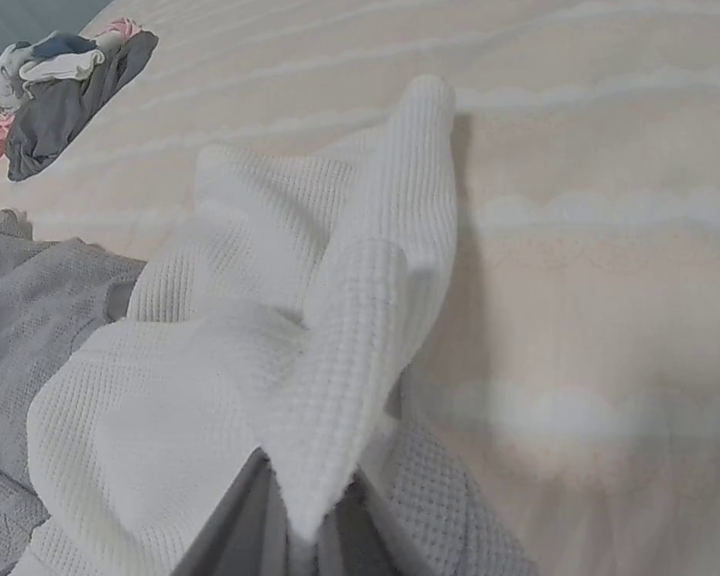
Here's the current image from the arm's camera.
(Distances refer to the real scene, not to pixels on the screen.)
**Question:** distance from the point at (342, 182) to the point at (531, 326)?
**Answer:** The point at (342, 182) and the point at (531, 326) are 10.1 centimeters apart.

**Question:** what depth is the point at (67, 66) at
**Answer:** The point at (67, 66) is at a depth of 41.0 centimeters.

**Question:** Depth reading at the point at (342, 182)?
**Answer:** The distance from the camera to the point at (342, 182) comes out to 18.0 centimeters.

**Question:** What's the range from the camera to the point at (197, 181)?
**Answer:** In camera coordinates, the point at (197, 181) has a depth of 19.2 centimeters.

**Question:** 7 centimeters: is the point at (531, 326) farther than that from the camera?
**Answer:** Yes

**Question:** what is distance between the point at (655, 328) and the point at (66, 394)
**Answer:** The estimated distance from the point at (66, 394) to the point at (655, 328) is 21.8 centimeters.

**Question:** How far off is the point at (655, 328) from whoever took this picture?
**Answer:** The estimated depth of the point at (655, 328) from the camera is 12.7 centimeters.

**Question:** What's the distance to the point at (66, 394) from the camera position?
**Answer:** Seen from the camera, the point at (66, 394) lies at a depth of 13.1 centimeters.

